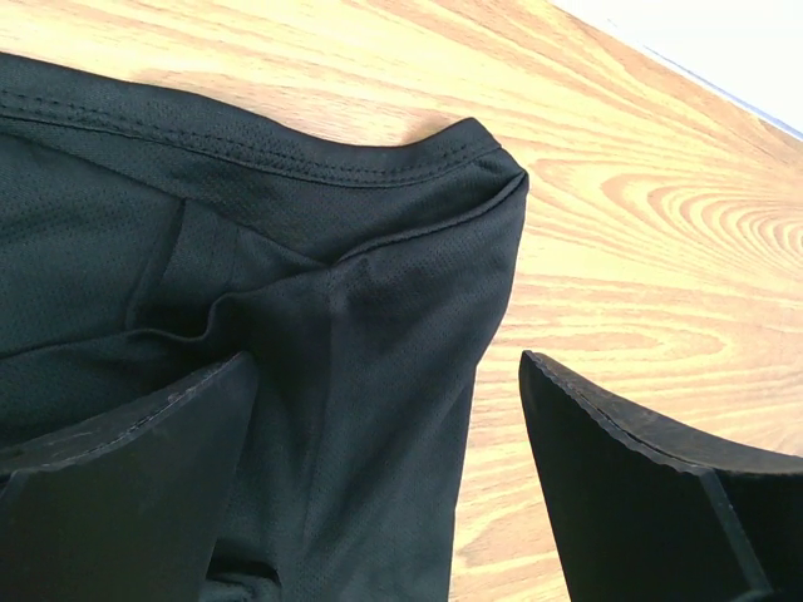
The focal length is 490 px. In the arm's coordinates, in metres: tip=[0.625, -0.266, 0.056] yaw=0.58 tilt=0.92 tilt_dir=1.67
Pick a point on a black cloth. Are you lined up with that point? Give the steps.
Black cloth: at (182, 232)
Going straight down, the gripper lands at: (355, 350)
Offset right in the picture ≈ -0.052 m
Offset up in the picture ≈ 0.039 m
Picture right, in the arm's axes = (cos(yaw), sin(yaw)) = (cos(0.58), sin(0.58)) = (0.836, 0.548)
Picture up, in the arm's axes = (-sin(yaw), cos(yaw)) = (-0.548, 0.836)
Move = offset right · picture right + offset up · picture up = -0.052 · (0.836, 0.548) + 0.039 · (-0.548, 0.836) = (-0.065, 0.004) m
New position = tip + move = (0.625, -0.266) + (-0.065, 0.004) = (0.560, -0.262) m
Length of the move = √((-0.065)² + 0.004²) = 0.065 m
Lined up (within 0.02 m)? 0.065 ≥ 0.02, so no
